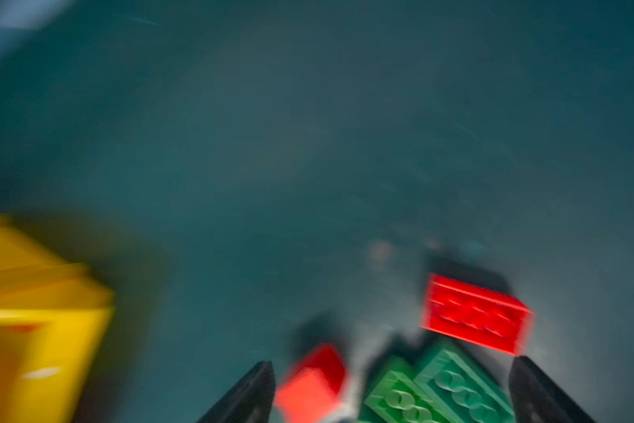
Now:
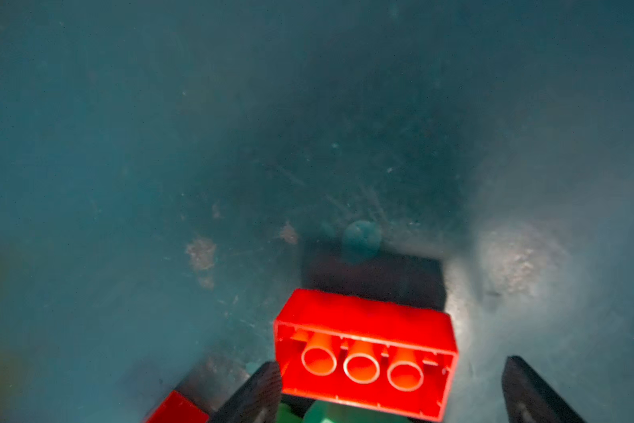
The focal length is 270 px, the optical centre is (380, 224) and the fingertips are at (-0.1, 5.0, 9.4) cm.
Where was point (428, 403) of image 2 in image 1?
[509, 343]
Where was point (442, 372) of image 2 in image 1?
[520, 321]
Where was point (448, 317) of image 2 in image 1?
[518, 299]
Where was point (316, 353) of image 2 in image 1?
[449, 304]
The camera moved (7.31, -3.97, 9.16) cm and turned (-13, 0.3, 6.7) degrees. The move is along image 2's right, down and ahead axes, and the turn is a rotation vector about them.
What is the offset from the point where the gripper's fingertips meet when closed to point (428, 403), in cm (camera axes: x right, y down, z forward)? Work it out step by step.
Same point in image 1: (509, 343)
Lens distortion: small
With the camera's turn undone = (509, 343) rotated by (13, -0.3, -6.7) degrees = (508, 261)
Shift in y = 261 - 403 = -142 px
Pixels from centre = 261 - 224 = 37 px
Depth = (focal length × move down - pixels from centre × move ahead) / shift = (270 × (-3.97) - 37 × 9.16) / (-142) = (-1071.9 - 338.92) / (-142) = -1410.82 / (-142) = 9.9 cm
Right of the camera ≈ 1.7 cm
Down from the camera ≈ 6.2 cm
From the fingertips = (right, down, depth) - fingertips = (1.7, 6.2, 9.9) - (-0.1, 5.0, 9.4) = (1.8, 1.2, 0.5) cm
Between the fingers? maybe
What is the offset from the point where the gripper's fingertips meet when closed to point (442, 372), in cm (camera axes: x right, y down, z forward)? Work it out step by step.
Same point in image 1: (520, 321)
Lens distortion: small
With the camera's turn undone = (520, 321) rotated by (13, -0.3, -6.7) degrees = (518, 240)
Shift in y = 240 - 372 = -132 px
Pixels from centre = 240 - 224 = 16 px
Depth = (focal length × move down - pixels from centre × move ahead) / shift = (270 × (-3.97) - 16 × 9.16) / (-132) = (-1071.9 - 146.56) / (-132) = -1218.46 / (-132) = 9.2 cm
Right of the camera ≈ 2.1 cm
Down from the camera ≈ 4.8 cm
From the fingertips = (right, down, depth) - fingertips = (2.1, 4.8, 9.2) - (-0.1, 5.0, 9.4) = (2.2, -0.2, -0.2) cm
Between the fingers? maybe
